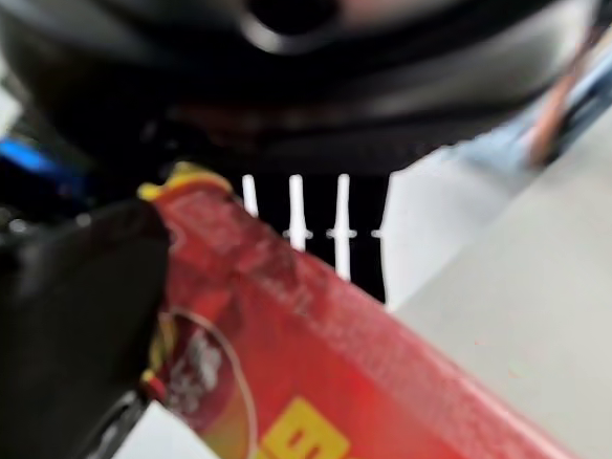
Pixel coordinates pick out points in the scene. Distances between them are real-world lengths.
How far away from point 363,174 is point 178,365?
2.45 inches

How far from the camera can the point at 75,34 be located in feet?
0.145

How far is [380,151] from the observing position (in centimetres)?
6.3

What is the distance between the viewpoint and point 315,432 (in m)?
0.069

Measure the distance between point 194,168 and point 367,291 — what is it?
0.078 m

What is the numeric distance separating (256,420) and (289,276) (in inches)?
1.31

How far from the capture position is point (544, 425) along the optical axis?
215mm

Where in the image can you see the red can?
(339, 386)

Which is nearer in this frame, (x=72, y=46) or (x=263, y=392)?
(x=72, y=46)

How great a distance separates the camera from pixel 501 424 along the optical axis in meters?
0.070

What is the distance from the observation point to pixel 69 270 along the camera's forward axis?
52 millimetres

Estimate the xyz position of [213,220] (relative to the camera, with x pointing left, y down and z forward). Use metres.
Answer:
(0.024, -0.002, 0.082)

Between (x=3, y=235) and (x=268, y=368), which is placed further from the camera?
(x=268, y=368)

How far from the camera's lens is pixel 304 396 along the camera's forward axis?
0.229ft

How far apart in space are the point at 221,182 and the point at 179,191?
0.012 meters

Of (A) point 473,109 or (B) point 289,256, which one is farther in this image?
(B) point 289,256

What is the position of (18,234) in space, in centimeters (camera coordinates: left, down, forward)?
(4.4, 0.1, 4.8)

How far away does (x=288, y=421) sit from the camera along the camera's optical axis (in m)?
0.070
